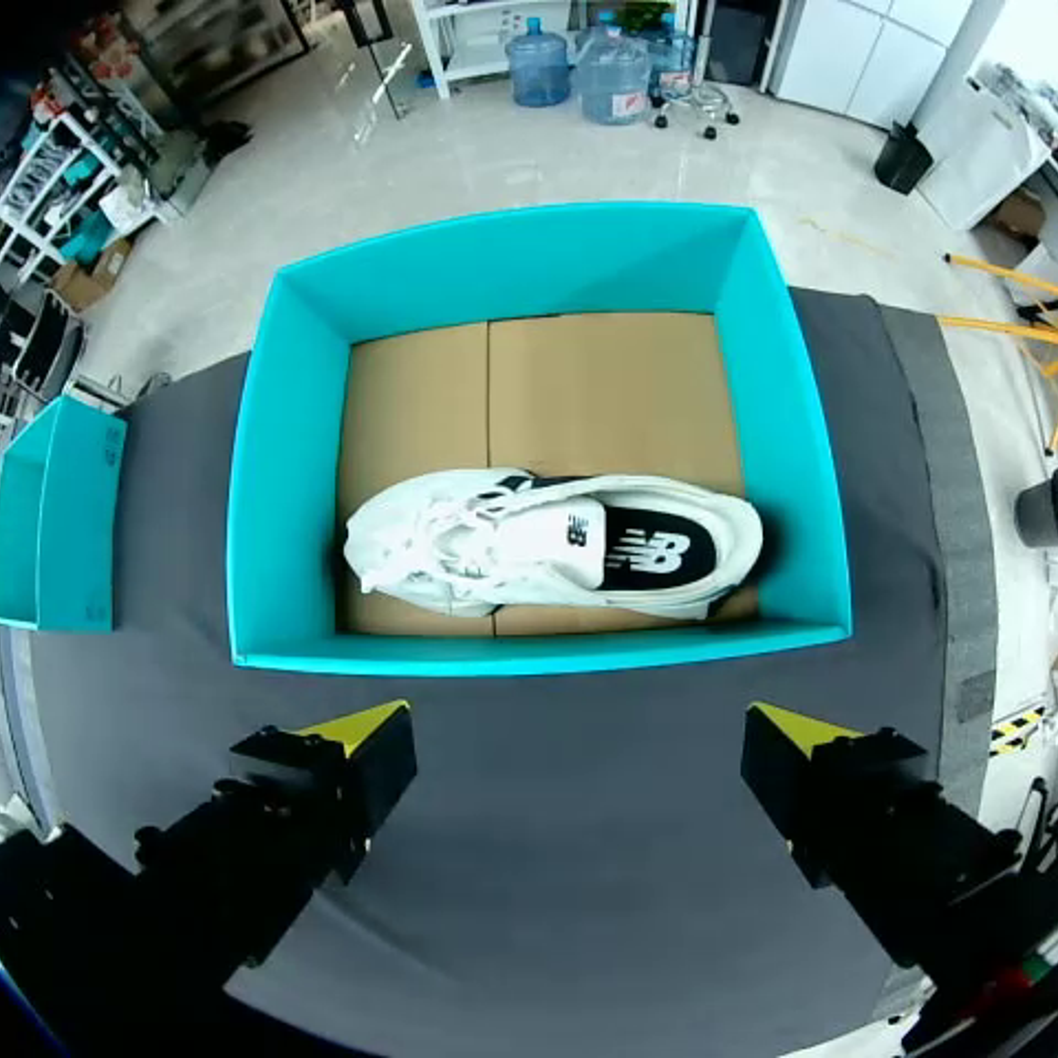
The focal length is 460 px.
Which side of the shoebox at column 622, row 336 needs a block so the white shoe can't slide sideways into it, left or right, from the camera's view? Left.
In a left-right flipped copy of this picture, which side would the white shoe be on relative to the shoebox, right or left? Right.
Taking the top-left corner as the origin, which would have the maximum y pixel coordinate, the white shoe or the shoebox? The white shoe.
